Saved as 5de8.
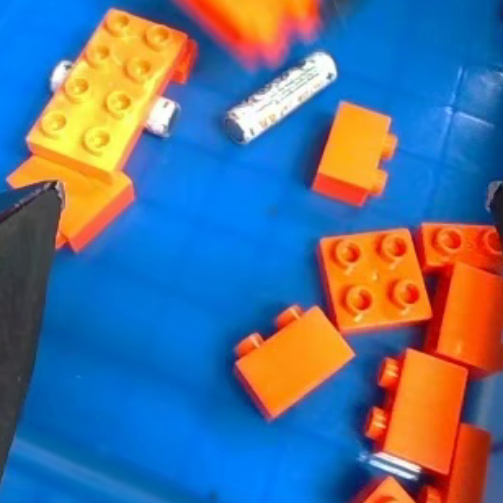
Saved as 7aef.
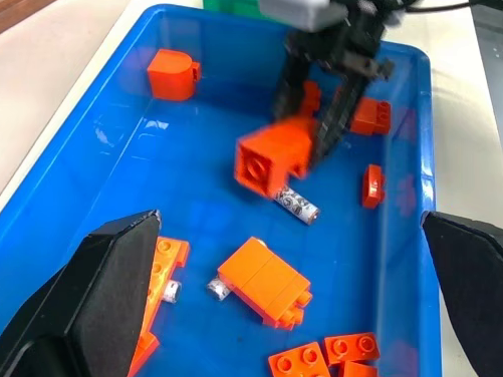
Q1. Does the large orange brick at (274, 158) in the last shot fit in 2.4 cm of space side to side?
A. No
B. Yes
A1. A. No

